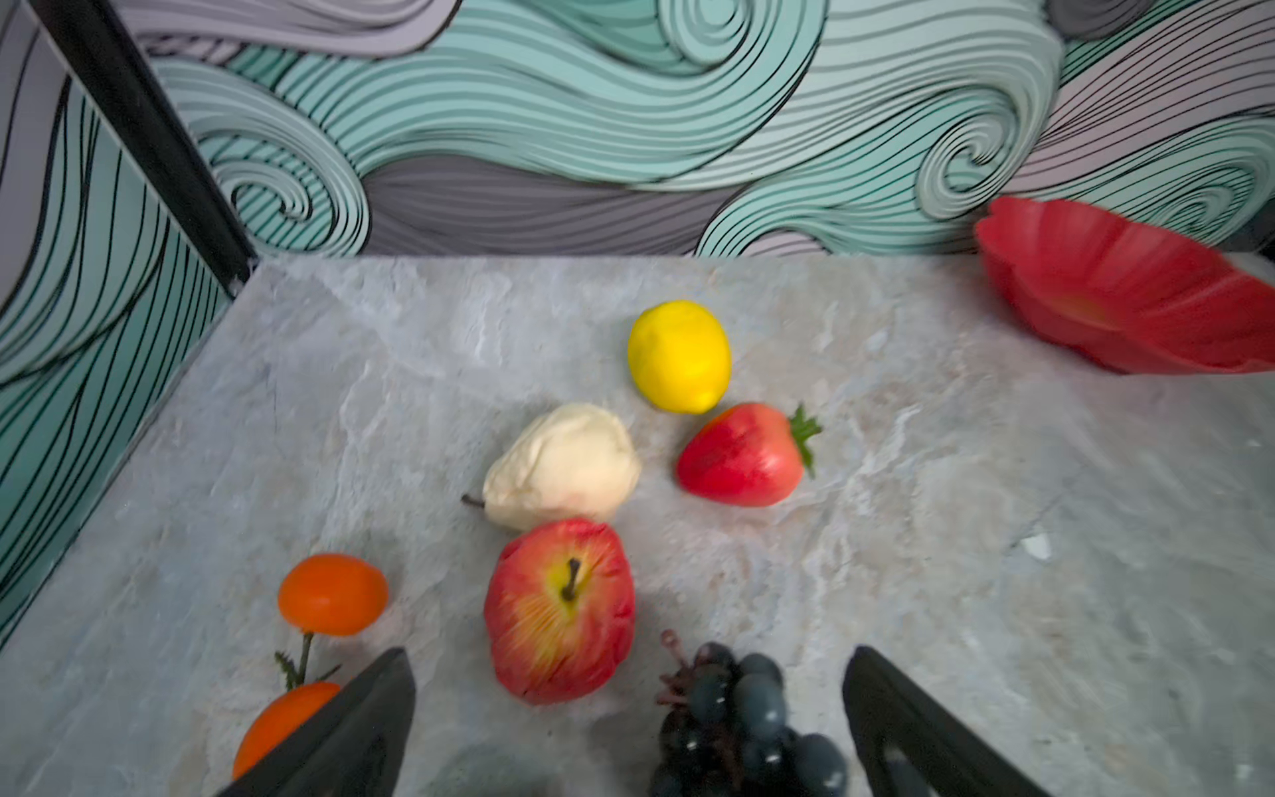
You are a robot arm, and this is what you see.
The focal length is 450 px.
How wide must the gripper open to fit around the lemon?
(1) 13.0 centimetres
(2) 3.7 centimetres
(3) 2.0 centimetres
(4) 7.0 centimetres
4
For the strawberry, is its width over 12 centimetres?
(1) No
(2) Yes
1
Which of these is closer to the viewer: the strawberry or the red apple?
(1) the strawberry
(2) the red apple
2
